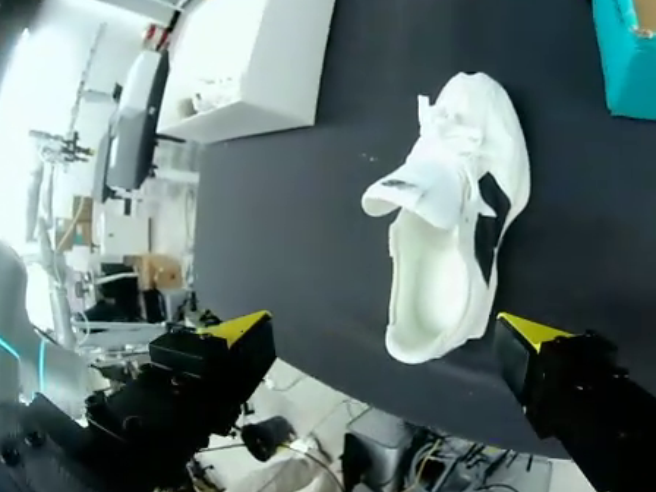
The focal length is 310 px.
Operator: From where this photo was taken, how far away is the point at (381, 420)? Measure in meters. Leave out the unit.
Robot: 1.060
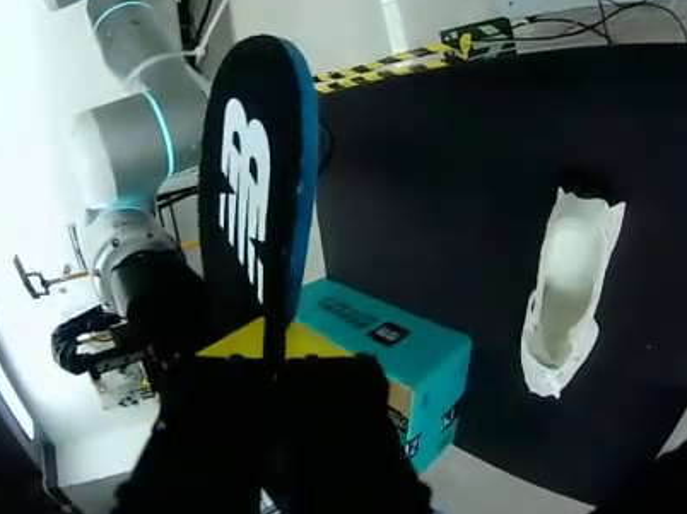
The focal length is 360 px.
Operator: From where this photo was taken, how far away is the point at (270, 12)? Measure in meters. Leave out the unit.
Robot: 1.768
